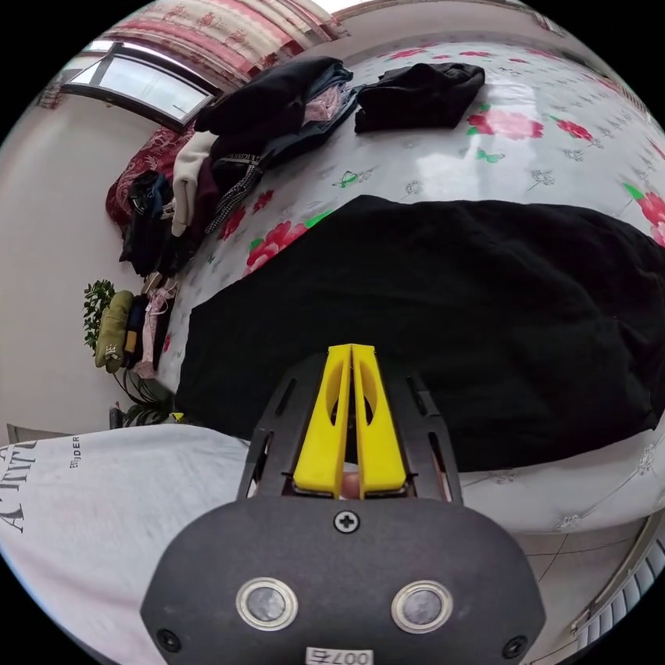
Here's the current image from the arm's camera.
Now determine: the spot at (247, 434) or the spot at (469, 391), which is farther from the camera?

the spot at (247, 434)

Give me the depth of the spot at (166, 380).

Close to 65.5cm.

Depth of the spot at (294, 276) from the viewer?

It's about 32.9cm away.

